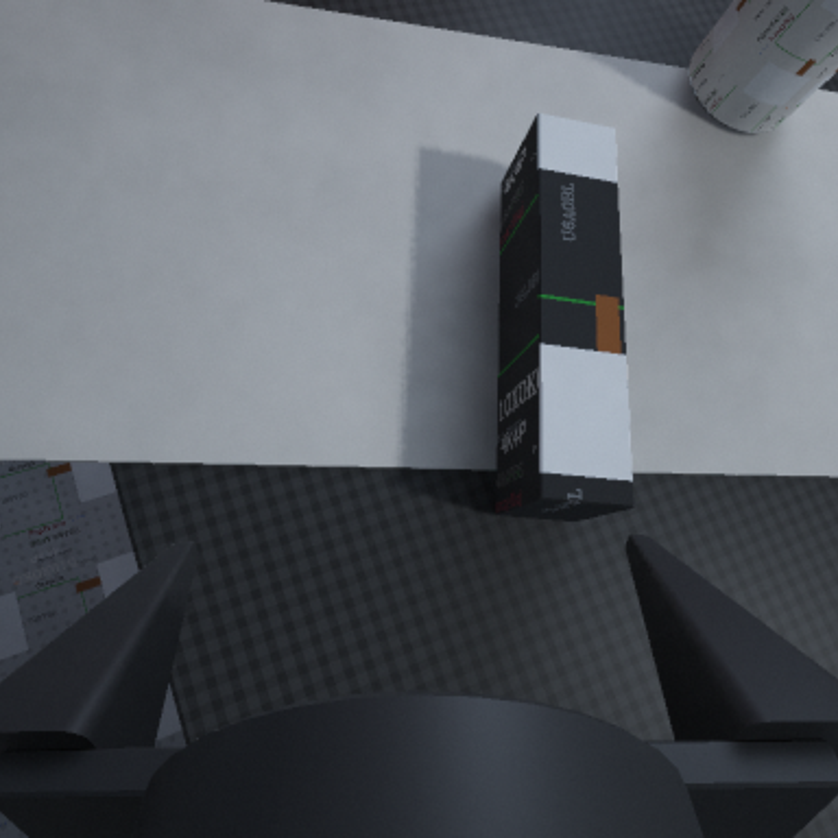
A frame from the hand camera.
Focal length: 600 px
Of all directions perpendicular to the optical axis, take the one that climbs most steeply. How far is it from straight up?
70°.
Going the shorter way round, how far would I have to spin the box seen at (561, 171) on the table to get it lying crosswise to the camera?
87°.
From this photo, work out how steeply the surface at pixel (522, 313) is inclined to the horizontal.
90°.
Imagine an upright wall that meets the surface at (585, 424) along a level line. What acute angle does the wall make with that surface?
90°.
